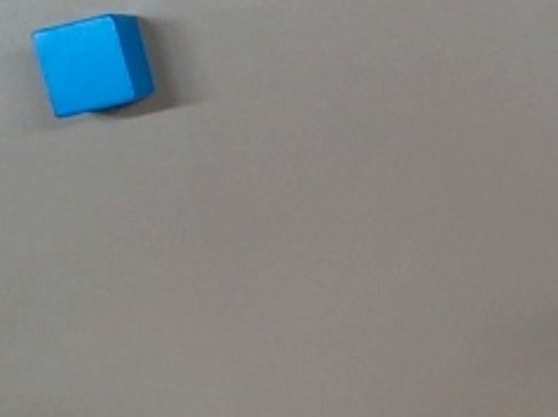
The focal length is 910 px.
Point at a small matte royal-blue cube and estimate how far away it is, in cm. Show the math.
Position in the image: (97, 69)
Edge pixels: (44, 76), (146, 52)
Size in the image = √((146 − 44)² + (76 − 52)²) = 105 px
Physical size ≈ 6.0 cm
Depth = focal length × physical size / size in the image = 910 × 6.0 / 105 = 52.0 cm
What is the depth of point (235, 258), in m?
0.58
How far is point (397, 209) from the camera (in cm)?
57.2
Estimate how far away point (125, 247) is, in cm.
57.9
